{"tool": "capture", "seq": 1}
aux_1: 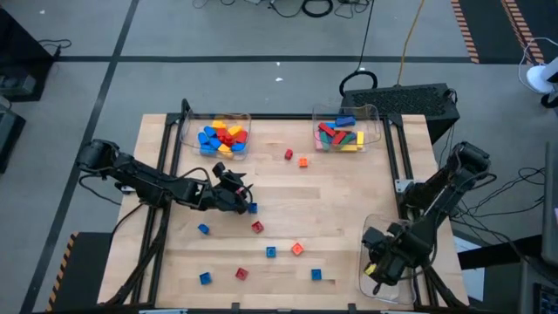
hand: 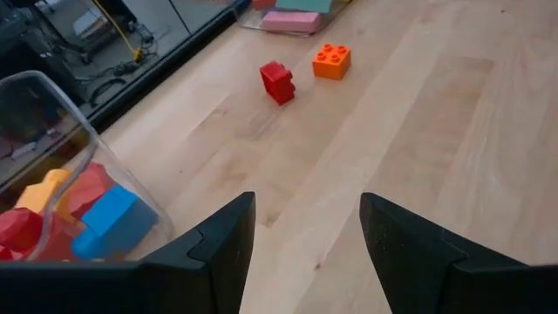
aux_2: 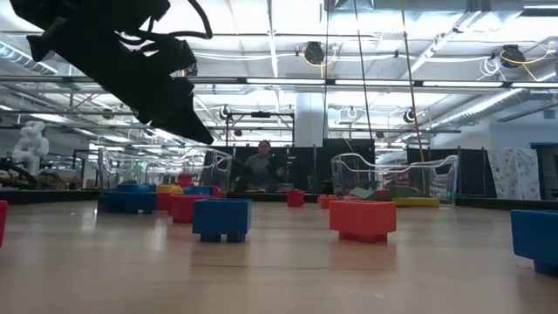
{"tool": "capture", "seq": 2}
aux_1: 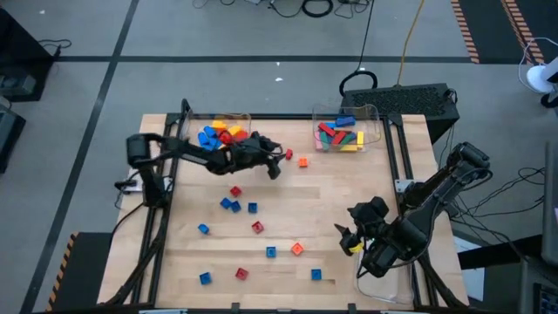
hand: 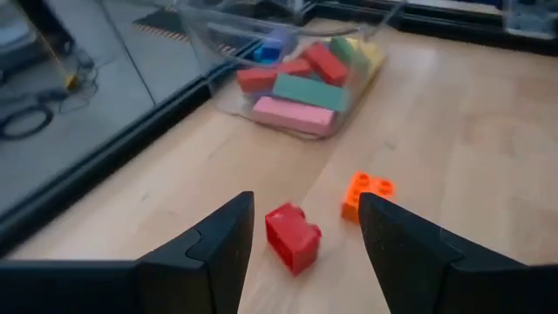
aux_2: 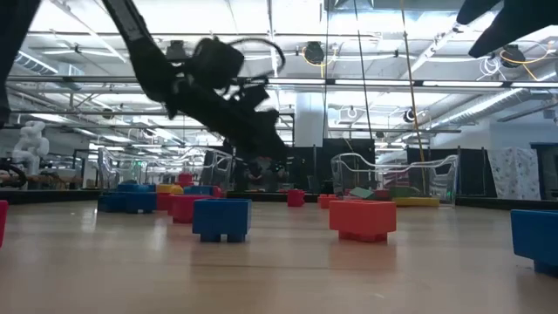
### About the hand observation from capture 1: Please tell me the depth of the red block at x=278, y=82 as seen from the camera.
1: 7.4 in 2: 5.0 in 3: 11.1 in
3

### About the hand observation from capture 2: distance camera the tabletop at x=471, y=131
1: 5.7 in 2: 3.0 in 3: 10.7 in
3

